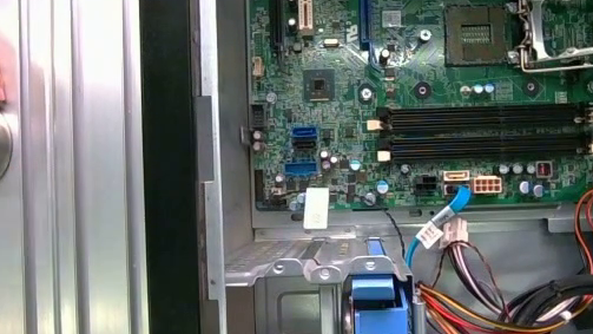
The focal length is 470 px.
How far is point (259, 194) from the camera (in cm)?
32.0
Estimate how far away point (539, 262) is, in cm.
33.2
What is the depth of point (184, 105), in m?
0.17
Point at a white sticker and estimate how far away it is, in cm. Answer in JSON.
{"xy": [316, 200], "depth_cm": 26.7}
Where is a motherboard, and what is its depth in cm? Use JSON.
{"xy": [391, 93], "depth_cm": 32.2}
